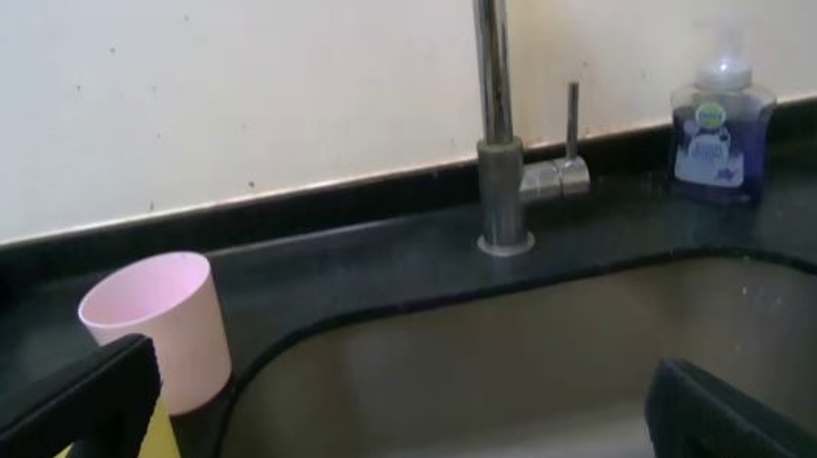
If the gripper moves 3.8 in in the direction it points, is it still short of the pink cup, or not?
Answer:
yes
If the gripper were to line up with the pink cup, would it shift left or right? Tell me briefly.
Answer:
Left, as far as I can tell.
